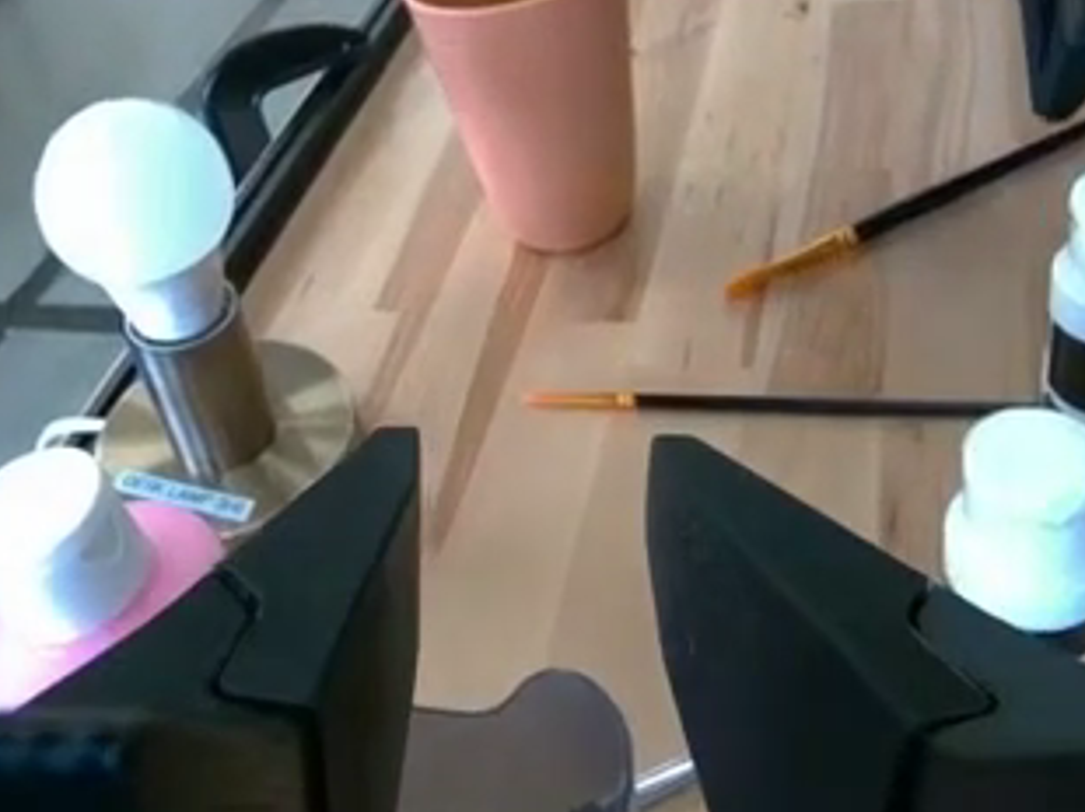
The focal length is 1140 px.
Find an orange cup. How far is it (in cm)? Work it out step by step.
Pixel: (530, 68)
Endpoints: (442, 84), (631, 77)
Apparent span = √((631 − 442)² + (84 − 77)²) = 189 px
True span ≈ 7.2 cm
Distance = focal length × true span ÷ apparent span = 1140 × 7.2 ÷ 189 = 43.4 cm
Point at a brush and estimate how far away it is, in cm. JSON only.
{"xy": [918, 204], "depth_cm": 43.9}
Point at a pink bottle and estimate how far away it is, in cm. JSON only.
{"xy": [57, 568], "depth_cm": 19.2}
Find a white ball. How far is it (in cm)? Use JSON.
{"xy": [141, 197], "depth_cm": 32.9}
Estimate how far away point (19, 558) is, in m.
0.190
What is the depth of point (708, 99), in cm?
54.5
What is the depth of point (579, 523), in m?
0.372
